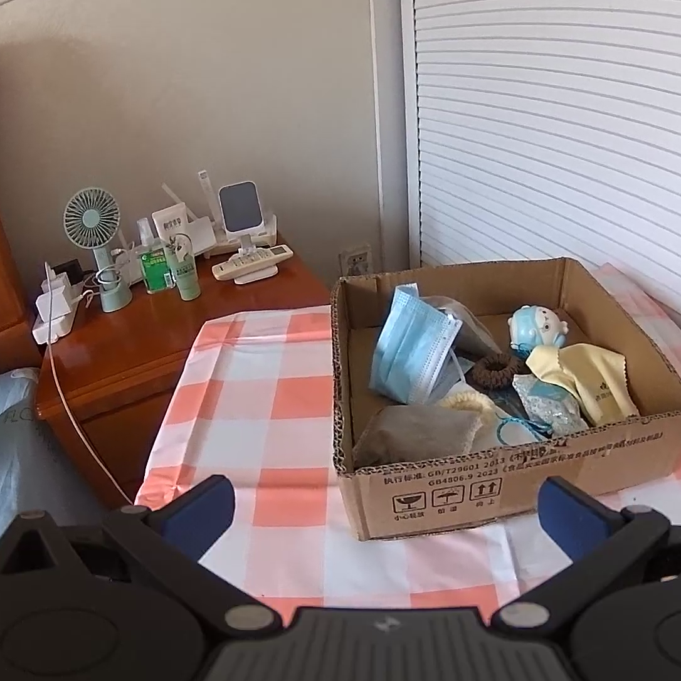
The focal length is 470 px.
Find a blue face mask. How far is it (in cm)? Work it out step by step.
Position in the image: (417, 334)
Edge pixels: (392, 398), (429, 305)
Size in pixels = sqrt((429 - 392)^2 + (398 - 305)^2) = 100 px
Real size: about 8.3 cm
Depth = focal length * real size / size in pixels = 470 * 8.3 / 100 = 39.0 cm
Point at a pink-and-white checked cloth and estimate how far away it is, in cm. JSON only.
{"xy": [251, 411], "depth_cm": 41.3}
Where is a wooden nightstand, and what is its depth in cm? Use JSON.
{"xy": [118, 362], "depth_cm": 58.3}
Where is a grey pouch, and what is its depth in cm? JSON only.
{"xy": [411, 433], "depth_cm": 32.2}
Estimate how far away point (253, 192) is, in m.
0.703
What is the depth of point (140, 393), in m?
0.591
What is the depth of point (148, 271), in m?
0.698
